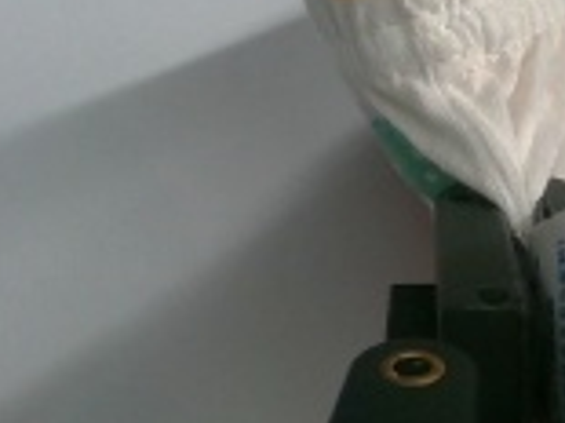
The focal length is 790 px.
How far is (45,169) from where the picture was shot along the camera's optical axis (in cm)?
15.4

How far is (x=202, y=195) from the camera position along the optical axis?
159 mm

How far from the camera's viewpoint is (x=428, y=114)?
4.05 inches

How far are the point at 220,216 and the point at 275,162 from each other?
19 mm

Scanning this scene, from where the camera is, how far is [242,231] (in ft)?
0.52

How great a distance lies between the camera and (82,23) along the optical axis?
176 mm

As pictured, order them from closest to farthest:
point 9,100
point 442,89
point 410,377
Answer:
point 410,377
point 442,89
point 9,100

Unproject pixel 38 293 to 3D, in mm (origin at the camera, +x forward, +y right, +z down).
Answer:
(140, -38, 13)

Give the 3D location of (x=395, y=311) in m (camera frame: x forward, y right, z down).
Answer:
(0.089, 0.013, 0.011)

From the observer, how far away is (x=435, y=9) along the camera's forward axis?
106 mm

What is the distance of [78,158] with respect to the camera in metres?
0.16

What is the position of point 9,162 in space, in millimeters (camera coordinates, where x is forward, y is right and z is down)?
(152, -47, -9)

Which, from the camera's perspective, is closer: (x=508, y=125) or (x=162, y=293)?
(x=508, y=125)

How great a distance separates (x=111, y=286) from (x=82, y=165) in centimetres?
2.6

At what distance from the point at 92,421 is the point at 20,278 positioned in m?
0.03

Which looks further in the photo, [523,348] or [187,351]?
[187,351]

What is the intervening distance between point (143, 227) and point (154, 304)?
0.051 ft

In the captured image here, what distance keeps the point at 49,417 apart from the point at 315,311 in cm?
4.8

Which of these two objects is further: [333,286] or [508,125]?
[333,286]

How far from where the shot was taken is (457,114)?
10.2 cm

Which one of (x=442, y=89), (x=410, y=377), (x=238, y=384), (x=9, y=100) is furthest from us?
(x=9, y=100)

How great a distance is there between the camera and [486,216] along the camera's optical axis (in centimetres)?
9.5
